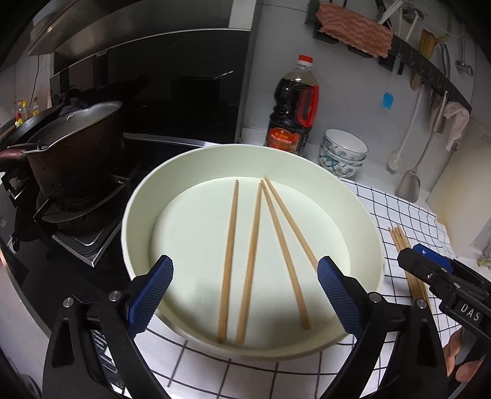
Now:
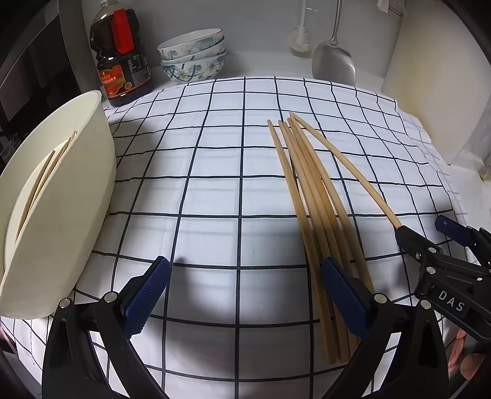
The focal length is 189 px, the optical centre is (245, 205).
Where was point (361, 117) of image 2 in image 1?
[419, 228]
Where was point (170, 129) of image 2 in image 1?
hidden
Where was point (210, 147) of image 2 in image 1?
hidden
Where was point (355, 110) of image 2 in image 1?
[417, 223]
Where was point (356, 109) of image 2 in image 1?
[418, 222]
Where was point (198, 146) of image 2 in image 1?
hidden
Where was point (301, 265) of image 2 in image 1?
[409, 296]
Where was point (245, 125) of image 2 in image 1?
[380, 227]
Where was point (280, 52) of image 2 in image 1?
[380, 166]
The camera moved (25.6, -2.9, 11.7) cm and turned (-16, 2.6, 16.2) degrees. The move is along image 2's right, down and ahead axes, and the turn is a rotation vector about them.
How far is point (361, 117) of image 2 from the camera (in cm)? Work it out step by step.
Match in image 1: (419, 228)
Lens distortion: too large to triangulate
Depth ~ 22.6 cm
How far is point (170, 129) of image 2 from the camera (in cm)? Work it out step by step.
Match in image 1: hidden, so can't triangulate
Depth ~ 20.3 cm
